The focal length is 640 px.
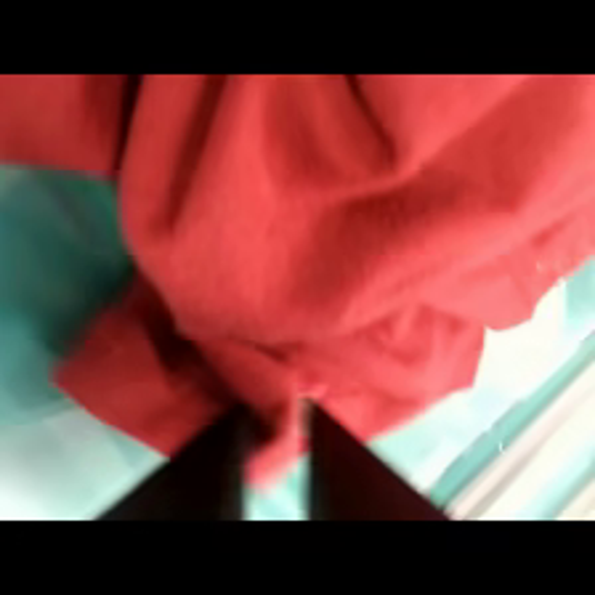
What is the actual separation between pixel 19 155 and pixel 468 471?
0.885ft

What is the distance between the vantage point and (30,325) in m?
0.147

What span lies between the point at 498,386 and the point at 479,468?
4.9 centimetres

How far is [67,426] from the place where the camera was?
0.166m

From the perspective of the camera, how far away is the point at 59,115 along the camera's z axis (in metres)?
0.125

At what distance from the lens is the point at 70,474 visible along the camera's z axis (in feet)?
0.569

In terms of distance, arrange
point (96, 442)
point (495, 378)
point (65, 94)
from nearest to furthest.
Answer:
point (65, 94), point (96, 442), point (495, 378)

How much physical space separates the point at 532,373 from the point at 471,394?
0.166 ft

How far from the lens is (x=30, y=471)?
0.165m

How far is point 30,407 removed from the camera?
15.7 centimetres

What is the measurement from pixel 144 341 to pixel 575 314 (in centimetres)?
25.2

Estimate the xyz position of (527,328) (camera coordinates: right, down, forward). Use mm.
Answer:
(117, 10, 299)

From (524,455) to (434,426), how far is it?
0.086 m

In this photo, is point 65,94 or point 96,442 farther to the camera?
point 96,442

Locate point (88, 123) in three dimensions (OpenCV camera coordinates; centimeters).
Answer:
(-3.8, -3.7, 12.8)

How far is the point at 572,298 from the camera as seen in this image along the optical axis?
1.039 ft

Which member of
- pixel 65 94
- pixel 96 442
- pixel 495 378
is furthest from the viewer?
pixel 495 378

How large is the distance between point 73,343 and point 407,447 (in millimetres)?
171

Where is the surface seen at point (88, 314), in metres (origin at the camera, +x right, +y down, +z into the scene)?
(-0.046, 0.002, 0.155)

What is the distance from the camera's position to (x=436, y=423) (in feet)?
0.935

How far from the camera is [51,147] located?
128mm

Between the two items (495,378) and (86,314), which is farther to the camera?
(495,378)

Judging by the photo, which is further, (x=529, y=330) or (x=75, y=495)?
(x=529, y=330)
